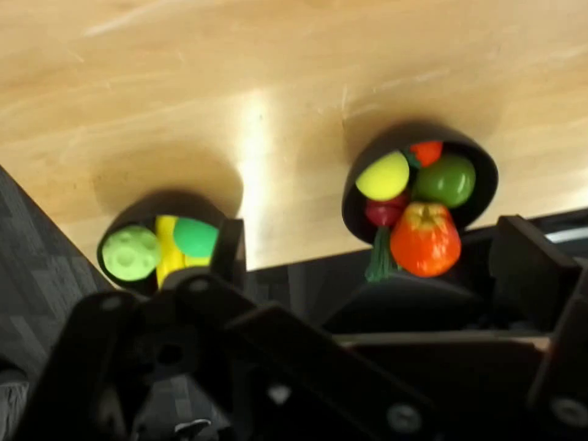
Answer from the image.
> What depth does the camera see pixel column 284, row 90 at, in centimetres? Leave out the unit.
45.4
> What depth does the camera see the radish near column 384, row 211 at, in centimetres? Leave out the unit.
52.2
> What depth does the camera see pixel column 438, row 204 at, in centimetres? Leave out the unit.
49.4
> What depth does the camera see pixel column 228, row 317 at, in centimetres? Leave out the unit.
9.8
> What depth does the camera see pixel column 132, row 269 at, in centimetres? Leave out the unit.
53.0
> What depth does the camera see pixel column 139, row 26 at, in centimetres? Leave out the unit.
40.0
